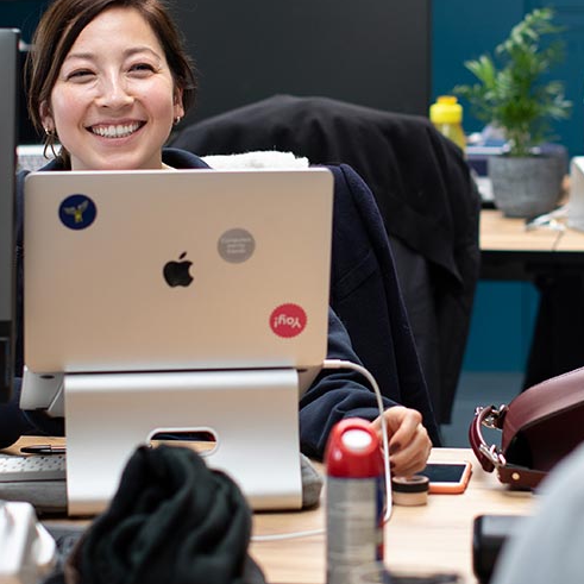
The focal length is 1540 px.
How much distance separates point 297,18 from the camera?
338 cm

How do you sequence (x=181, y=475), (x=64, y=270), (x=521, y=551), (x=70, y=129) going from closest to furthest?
(x=521, y=551) < (x=181, y=475) < (x=64, y=270) < (x=70, y=129)

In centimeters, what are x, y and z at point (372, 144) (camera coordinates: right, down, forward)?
(14, -25, 257)

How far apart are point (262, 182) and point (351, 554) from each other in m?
0.44

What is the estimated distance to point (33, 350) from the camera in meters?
1.60

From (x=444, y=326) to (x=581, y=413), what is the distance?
1165mm

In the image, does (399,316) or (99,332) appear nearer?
(99,332)

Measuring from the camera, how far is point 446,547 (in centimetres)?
150

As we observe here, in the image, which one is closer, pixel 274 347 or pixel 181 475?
pixel 181 475

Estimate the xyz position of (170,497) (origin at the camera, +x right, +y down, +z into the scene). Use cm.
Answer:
(-10, 17, 128)

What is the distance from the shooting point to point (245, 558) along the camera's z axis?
1.28m

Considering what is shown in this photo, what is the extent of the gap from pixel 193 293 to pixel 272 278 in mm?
84

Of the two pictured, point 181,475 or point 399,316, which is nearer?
point 181,475

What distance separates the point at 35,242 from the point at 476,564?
1.80ft

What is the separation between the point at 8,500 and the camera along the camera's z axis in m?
1.62

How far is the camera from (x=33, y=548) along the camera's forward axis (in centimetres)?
136

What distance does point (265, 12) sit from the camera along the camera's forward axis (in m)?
3.38

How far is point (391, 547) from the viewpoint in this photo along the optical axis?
58.9 inches

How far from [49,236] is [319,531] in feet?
1.33

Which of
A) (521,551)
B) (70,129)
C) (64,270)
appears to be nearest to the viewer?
(521,551)

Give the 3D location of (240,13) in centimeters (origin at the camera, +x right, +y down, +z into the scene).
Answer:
(-11, -62, 339)

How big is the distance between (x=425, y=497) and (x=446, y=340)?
1.19 metres

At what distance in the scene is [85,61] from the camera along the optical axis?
209 cm
